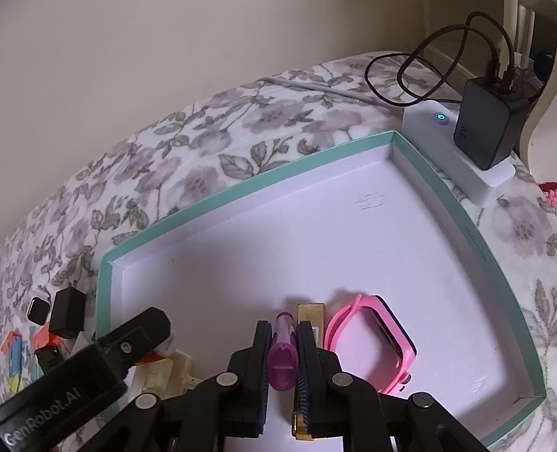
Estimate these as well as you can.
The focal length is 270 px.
Would the teal-rimmed white tray near (486, 253) be more than 0.28 m from the camera in this shot?
no
distance from camera to the surface at (88, 158) (metres)?
0.415
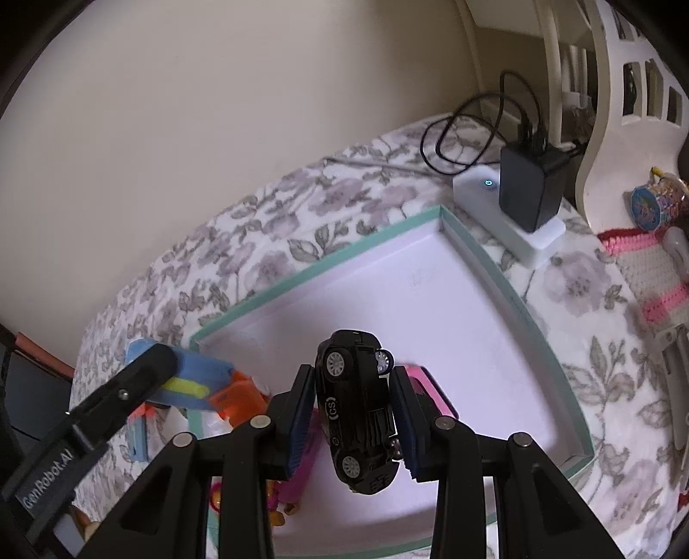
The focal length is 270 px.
Would the black toy car near (357, 408) be more than 0.2 m from the camera in this shot?
no
distance from camera to the blue toy near (193, 380) (metres)?
0.127
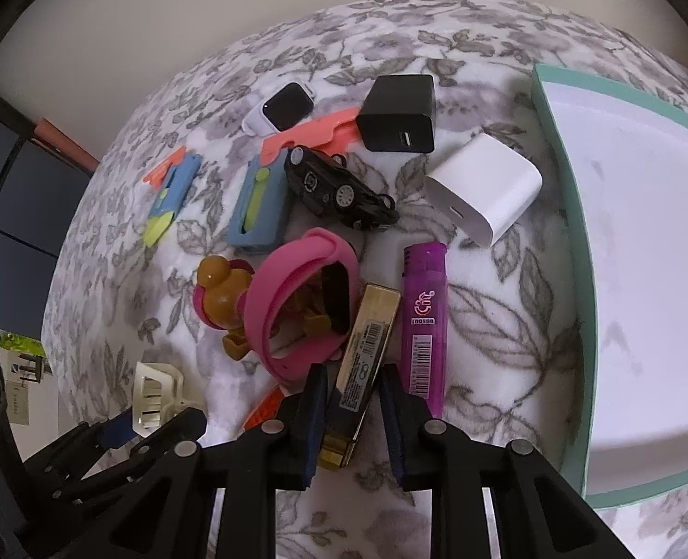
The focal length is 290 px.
Would the gold rectangular case near (365, 341) be more than 0.21 m from the camera in this shot?
no
distance from camera to the teal-rimmed white box near (574, 229) (metres)?
0.096
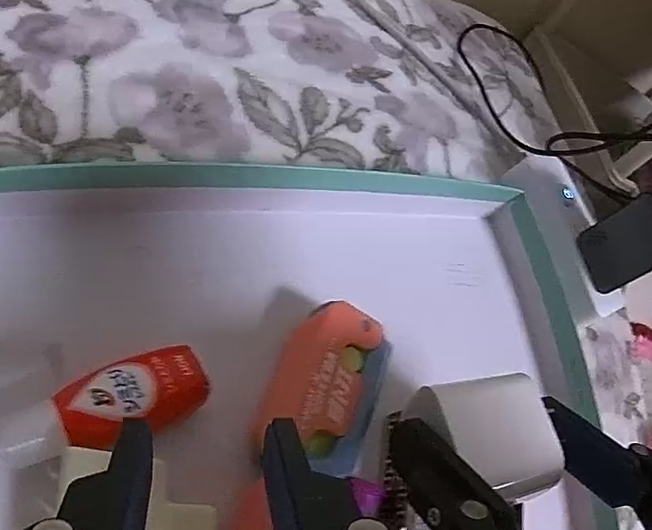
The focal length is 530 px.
Would the surface at (229, 157) be more than 0.1 m from the camera in this shot?
yes
distance from camera to the surface at (578, 499) (metres)?
0.257
